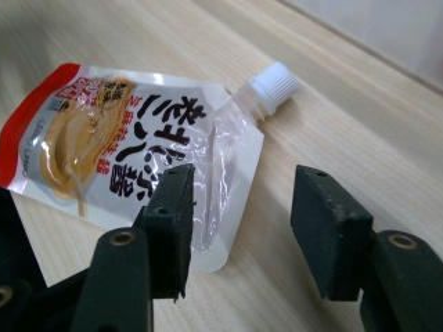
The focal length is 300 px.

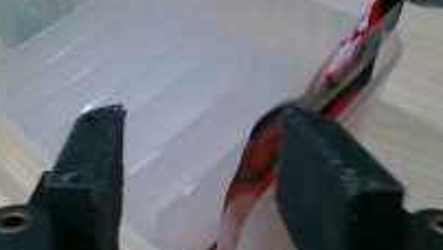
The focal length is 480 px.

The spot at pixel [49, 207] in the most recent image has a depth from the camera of 6.9 centimetres.
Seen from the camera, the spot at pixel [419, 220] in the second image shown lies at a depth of 7.2 centimetres.
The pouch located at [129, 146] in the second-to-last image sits 14.9 centimetres from the camera.
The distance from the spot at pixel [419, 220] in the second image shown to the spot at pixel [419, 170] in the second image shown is 23.3 centimetres.
